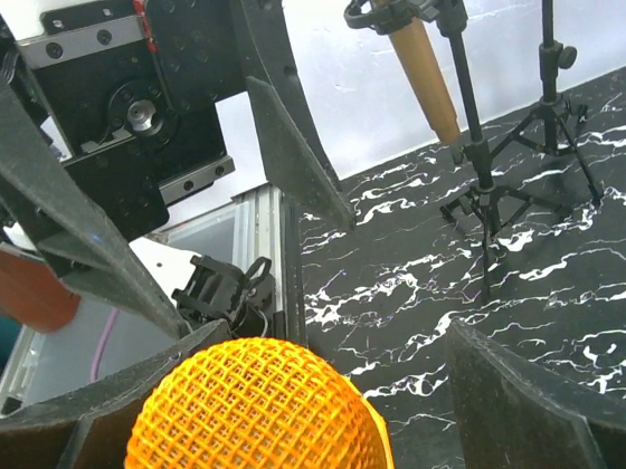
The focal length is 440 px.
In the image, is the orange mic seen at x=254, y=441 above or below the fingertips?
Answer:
Below.
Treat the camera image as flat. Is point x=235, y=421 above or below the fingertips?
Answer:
Below.
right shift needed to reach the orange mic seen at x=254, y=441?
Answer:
No.
